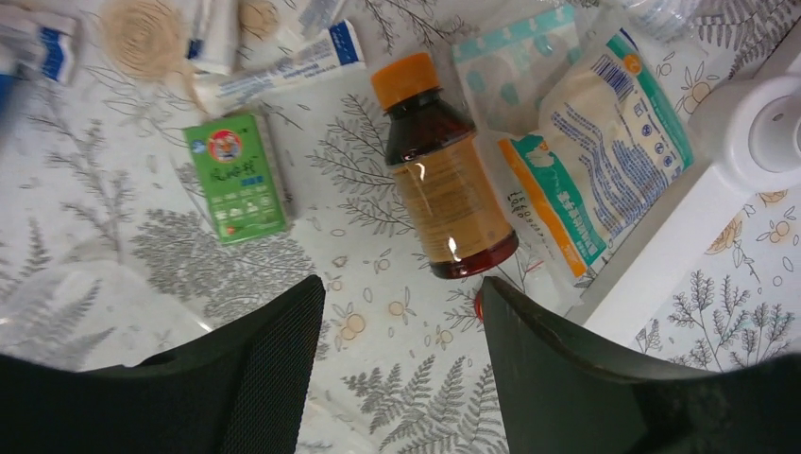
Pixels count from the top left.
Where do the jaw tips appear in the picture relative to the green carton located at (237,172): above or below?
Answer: below
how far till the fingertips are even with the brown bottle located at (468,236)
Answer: 1.2 in
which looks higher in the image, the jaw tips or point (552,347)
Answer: the jaw tips
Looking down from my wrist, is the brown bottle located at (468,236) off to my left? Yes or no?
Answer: no
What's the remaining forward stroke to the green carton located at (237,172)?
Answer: 2.4 in
